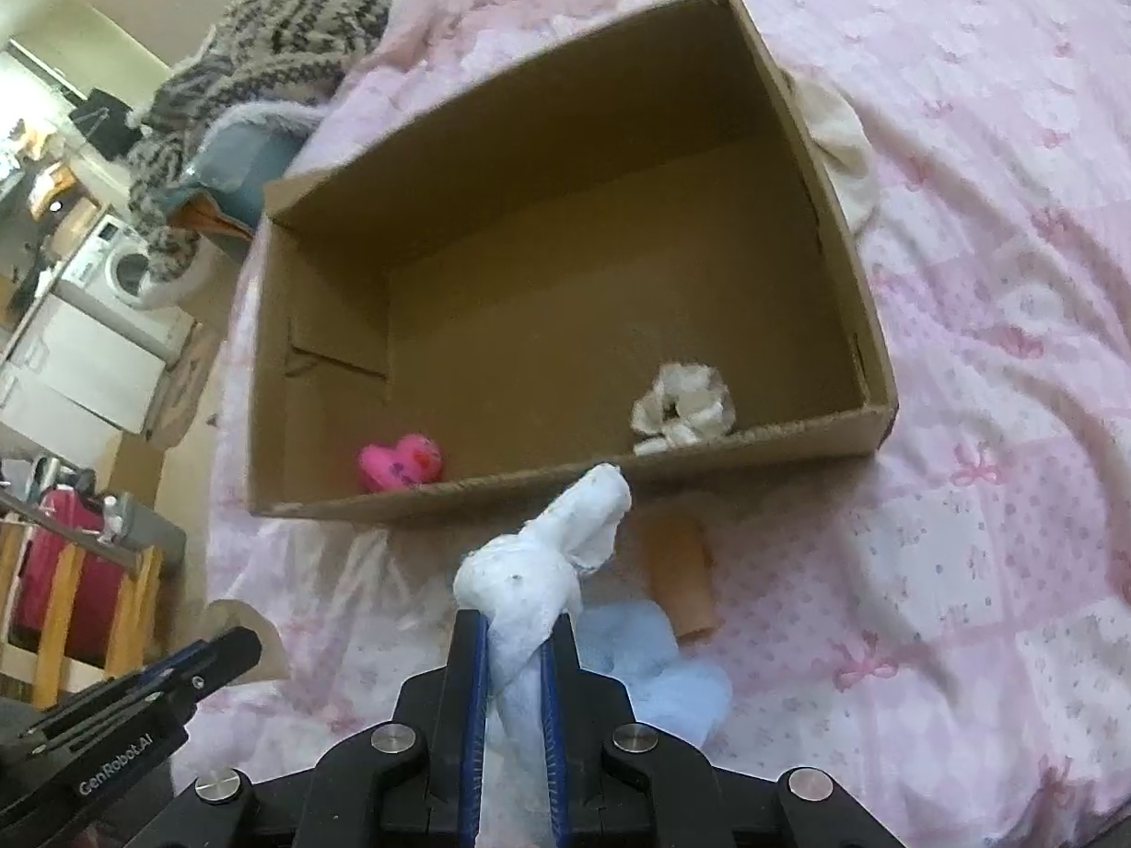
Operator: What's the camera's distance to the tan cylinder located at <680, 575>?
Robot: about 22.2 cm
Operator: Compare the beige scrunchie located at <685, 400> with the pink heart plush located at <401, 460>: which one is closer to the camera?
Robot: the beige scrunchie
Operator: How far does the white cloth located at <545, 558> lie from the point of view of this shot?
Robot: about 13.0 cm
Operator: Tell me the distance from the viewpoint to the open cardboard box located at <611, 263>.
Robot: about 28.1 cm
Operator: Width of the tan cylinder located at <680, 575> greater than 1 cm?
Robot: yes
